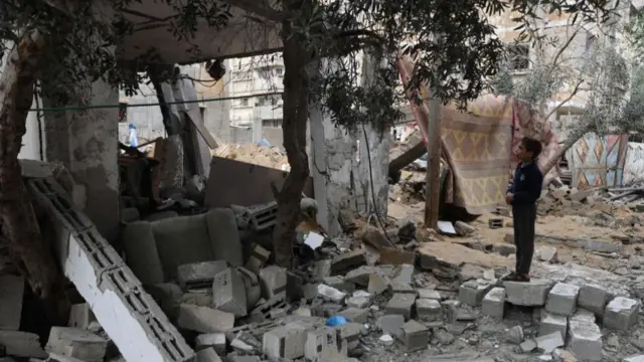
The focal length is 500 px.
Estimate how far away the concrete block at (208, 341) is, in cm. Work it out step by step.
Edges: (195, 343), (226, 343)
True size ≈ 22.9 cm
Apparent size = 226 - 195 = 31 px
Depth = focal length · true size / apparent size = 500 · 22.9 / 31 = 369.4 cm
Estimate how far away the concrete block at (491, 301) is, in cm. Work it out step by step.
Edges: (496, 286), (496, 318)
True size ≈ 28.4 cm
Apparent size = 318 - 286 = 32 px
Depth = focal length · true size / apparent size = 500 · 28.4 / 32 = 443.8 cm
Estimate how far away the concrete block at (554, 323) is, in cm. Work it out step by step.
Edges: (539, 323), (567, 323)
True size ≈ 22.6 cm
Apparent size = 567 - 539 = 28 px
Depth = focal length · true size / apparent size = 500 · 22.6 / 28 = 403.6 cm
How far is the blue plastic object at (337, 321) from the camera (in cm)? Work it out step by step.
Edges: (325, 321), (347, 321)
True size ≈ 18.3 cm
Apparent size = 347 - 325 = 22 px
Depth = focal length · true size / apparent size = 500 · 18.3 / 22 = 415.9 cm
